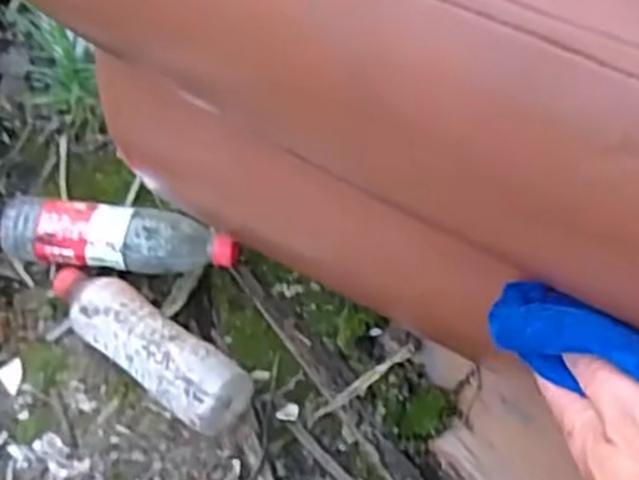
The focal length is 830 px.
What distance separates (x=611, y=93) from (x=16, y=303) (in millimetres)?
729

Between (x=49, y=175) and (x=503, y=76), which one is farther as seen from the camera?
(x=49, y=175)

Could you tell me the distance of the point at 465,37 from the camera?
30.9 cm

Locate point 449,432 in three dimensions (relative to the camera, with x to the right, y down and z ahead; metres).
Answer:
(0.122, 0.178, 0.773)

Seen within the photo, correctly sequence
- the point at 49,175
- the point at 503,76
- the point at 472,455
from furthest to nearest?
the point at 49,175 > the point at 472,455 > the point at 503,76

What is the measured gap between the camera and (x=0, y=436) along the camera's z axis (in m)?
0.809

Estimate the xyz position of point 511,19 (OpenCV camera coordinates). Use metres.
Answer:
(0.071, -0.081, 0.296)

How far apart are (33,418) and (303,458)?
0.258m

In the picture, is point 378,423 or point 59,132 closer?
point 378,423

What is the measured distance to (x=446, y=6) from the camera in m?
0.307

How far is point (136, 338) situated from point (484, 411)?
329 mm

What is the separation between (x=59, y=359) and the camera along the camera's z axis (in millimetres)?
843

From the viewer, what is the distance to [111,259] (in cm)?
83.7

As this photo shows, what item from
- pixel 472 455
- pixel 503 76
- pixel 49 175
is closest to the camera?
pixel 503 76

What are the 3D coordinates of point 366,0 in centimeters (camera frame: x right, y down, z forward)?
(1.9, -9.5, 32.2)

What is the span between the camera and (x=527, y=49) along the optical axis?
0.971 ft

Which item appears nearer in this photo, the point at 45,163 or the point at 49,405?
the point at 49,405

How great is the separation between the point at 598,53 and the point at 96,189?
0.743m

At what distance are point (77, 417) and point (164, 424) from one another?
0.082m

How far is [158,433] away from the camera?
31.74 inches

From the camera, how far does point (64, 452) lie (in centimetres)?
79.8

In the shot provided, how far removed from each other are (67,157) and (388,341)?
0.422 metres

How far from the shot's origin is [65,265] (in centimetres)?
86.1
